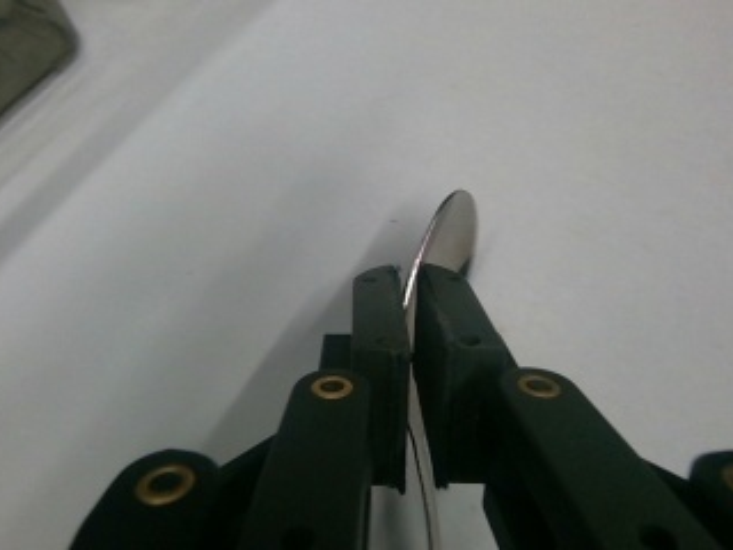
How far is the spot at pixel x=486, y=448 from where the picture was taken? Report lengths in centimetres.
7.5

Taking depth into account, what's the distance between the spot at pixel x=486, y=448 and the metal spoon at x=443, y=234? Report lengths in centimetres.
5.6

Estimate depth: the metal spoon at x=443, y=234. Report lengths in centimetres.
11.8

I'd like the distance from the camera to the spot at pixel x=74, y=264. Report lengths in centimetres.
12.3

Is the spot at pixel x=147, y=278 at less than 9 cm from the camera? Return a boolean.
false

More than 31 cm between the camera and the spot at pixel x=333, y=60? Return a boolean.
false

